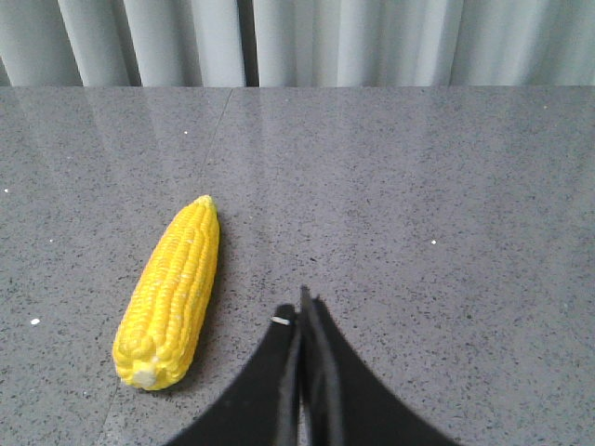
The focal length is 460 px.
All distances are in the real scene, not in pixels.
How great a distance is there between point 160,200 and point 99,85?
0.337 meters

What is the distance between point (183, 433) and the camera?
0.065m

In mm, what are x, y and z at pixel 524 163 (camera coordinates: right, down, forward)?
(243, -51, 487)

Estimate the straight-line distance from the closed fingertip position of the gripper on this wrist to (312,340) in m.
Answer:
0.025

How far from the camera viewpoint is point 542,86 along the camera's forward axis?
64.2cm

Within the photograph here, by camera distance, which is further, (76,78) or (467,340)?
(76,78)

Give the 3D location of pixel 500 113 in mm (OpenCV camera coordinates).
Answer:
(259, -124, 581)

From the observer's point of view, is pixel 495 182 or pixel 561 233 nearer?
pixel 561 233

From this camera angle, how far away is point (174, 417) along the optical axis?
10.87 inches

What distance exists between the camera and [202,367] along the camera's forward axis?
30.2 centimetres

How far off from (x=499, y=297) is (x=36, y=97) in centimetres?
63.8

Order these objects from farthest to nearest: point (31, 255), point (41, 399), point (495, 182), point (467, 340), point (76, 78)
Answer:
point (76, 78), point (495, 182), point (31, 255), point (467, 340), point (41, 399)

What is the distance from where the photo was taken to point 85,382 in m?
0.295

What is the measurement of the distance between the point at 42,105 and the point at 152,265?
0.436m

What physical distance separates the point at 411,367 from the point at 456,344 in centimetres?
3.8

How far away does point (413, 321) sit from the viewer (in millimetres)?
327

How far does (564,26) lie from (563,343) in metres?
0.494

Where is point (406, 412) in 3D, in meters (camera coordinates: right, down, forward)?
(0.017, 0.030, 0.069)

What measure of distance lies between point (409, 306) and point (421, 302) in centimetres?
1.0

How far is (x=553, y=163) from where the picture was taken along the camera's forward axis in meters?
0.486

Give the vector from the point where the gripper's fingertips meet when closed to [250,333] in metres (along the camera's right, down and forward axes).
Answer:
(-0.034, 0.053, 0.206)

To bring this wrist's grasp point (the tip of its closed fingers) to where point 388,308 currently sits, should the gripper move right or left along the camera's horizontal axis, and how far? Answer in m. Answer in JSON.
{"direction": "right", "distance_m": 0.066}

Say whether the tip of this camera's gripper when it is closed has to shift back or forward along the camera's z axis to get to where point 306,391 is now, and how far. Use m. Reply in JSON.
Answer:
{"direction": "back", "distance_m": 0.018}

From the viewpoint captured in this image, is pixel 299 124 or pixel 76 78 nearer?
pixel 299 124

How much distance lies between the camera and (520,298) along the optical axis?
34.2 cm

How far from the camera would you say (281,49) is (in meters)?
0.657

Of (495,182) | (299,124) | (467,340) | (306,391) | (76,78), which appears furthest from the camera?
(76,78)
